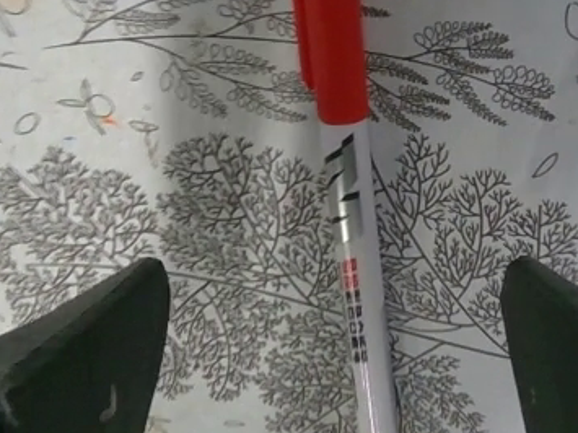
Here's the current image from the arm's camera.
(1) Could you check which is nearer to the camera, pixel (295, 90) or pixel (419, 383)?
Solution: pixel (295, 90)
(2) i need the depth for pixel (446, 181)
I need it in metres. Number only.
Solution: 0.159
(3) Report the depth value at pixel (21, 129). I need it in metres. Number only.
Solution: 0.172
